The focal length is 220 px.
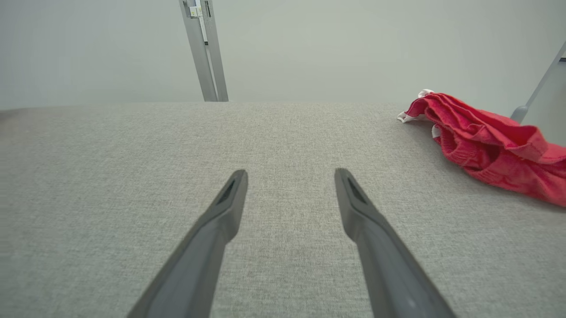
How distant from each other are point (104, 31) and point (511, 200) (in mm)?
870

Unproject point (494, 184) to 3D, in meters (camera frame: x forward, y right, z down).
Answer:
(0.193, 0.195, 0.024)

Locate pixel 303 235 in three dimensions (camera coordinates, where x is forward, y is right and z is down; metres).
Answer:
(0.160, 0.016, 0.057)

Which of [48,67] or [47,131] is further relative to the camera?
[48,67]

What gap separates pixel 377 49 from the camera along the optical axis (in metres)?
0.574

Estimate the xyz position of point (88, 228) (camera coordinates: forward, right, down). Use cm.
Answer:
(16.3, -14.9, 5.4)

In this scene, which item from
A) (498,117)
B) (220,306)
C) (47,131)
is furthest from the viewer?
(47,131)

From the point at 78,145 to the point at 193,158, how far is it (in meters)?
0.153

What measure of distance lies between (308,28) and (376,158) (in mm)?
463

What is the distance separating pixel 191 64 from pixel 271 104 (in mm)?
396

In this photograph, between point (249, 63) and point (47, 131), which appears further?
point (249, 63)

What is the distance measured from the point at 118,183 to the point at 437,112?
1.071ft

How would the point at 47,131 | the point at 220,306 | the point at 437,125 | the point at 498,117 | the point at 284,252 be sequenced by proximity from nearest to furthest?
the point at 220,306
the point at 284,252
the point at 498,117
the point at 437,125
the point at 47,131

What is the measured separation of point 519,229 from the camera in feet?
0.538

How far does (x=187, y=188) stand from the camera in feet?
0.643

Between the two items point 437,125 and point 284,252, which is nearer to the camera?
point 284,252

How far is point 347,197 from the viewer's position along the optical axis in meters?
0.088

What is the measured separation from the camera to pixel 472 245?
0.504 feet

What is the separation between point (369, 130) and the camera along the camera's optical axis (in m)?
0.279

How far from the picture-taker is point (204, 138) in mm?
261

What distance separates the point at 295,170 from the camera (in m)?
0.216

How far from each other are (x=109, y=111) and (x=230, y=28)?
14.49 inches

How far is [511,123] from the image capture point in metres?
0.168
